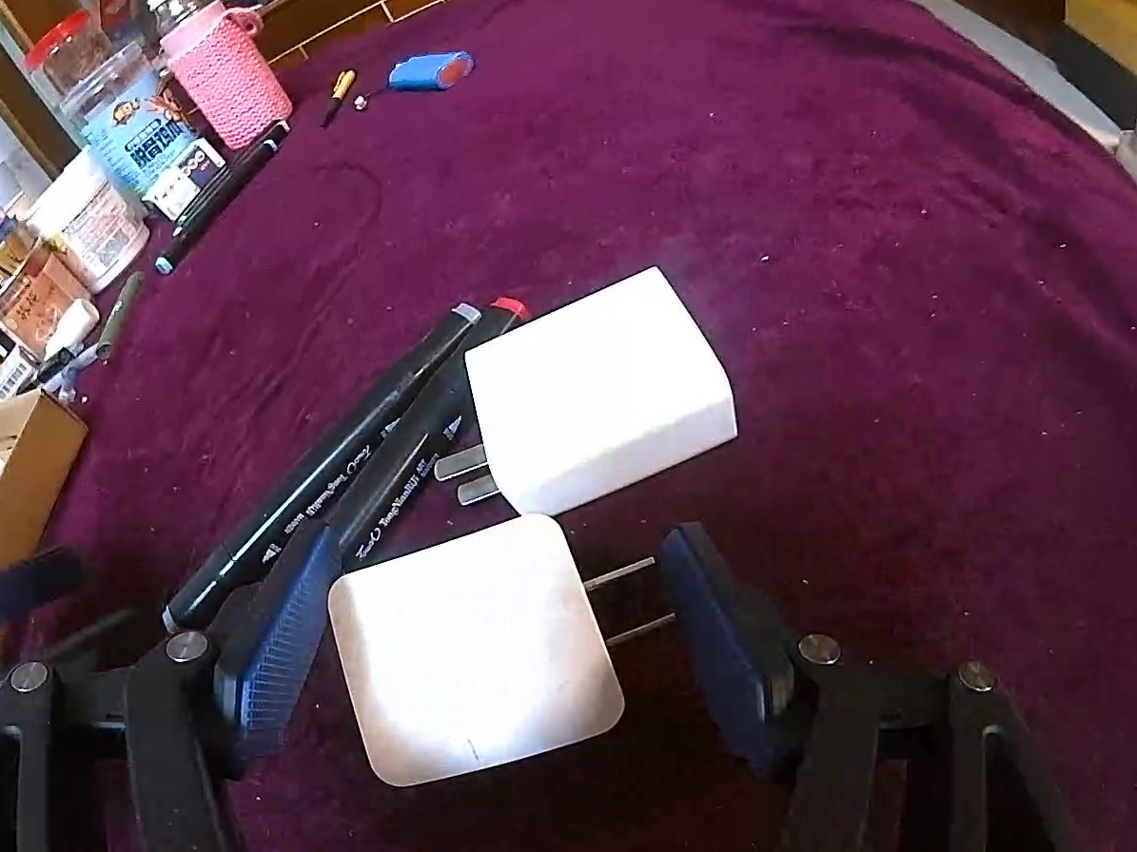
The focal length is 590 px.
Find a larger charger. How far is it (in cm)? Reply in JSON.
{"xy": [603, 396], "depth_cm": 12.7}
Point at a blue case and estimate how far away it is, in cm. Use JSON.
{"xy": [432, 69], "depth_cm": 36.9}
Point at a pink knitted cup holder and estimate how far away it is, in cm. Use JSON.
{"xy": [227, 77], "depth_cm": 43.5}
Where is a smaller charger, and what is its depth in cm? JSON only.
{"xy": [475, 648], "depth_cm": 9.6}
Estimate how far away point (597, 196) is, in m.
0.222
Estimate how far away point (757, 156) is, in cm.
19.9
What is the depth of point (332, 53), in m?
0.595
